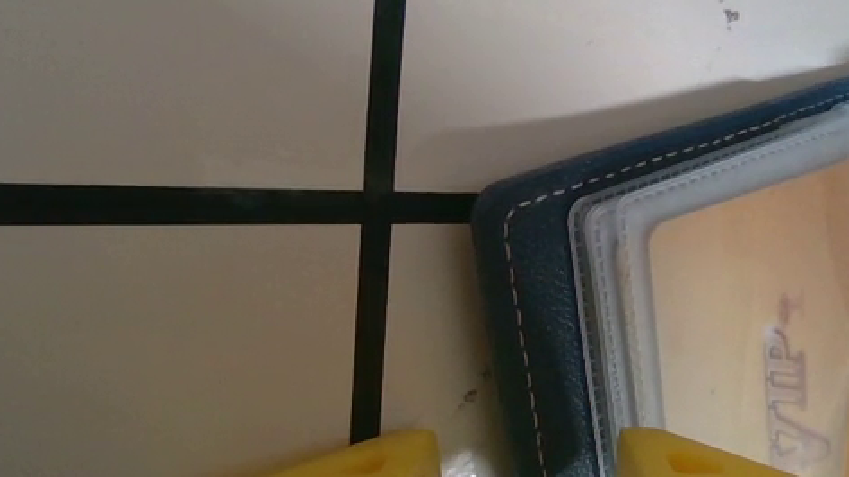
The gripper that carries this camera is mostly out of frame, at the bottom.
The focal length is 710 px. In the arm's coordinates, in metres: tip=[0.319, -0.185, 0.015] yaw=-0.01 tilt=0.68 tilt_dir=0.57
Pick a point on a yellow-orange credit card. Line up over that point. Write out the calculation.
Yellow-orange credit card: at (765, 277)
Spot straight below the gripper: (527, 459)
Error right in the picture ≈ 0.041 m
Error up in the picture ≈ 0.020 m
Picture right, in the arm's axes = (cos(yaw), sin(yaw)) = (cos(-0.01), sin(-0.01)) = (1.000, -0.010)
Picture up, in the arm's axes = (-sin(yaw), cos(yaw)) = (0.010, 1.000)
Move = error right * picture right + error up * picture up = 0.041 * (1.000, -0.010) + 0.020 * (0.010, 1.000) = (0.041, 0.020) m
New position = tip + move = (0.319, -0.185) + (0.041, 0.020) = (0.360, -0.165) m
Length of the move = sqrt(0.041^2 + 0.020^2) = 0.046 m
Lined up already (within 0.02 m)? 0.046 >= 0.02, so no
